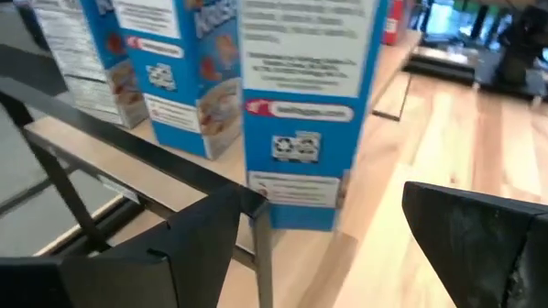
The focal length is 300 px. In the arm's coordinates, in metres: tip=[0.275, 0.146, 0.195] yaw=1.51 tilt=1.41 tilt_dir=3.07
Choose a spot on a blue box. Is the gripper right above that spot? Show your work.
Blue box: pixel (305, 98)
Spot straight below the gripper: (321, 197)
Error right in the image ~ -0.008 m
Error up in the image ~ 0.007 m
Image right, in the arm's axes = (cos(yaw), sin(yaw)) = (cos(1.51), sin(1.51)) = (0.061, 0.998)
Image up, in the arm's axes = (-sin(yaw), cos(yaw)) = (-0.998, 0.061)
Move = error right * image right + error up * image up = -0.008 * (0.061, 0.998) + 0.007 * (-0.998, 0.061) = (-0.007, -0.008) m
New position = tip + move = (0.275, 0.146) + (-0.007, -0.008) = (0.268, 0.138) m
Distance to move = sqrt((-0.007)**2 + (-0.008)**2) = 0.011 m
Lined up (within 0.02 m)? 0.011 < 0.02, so yes
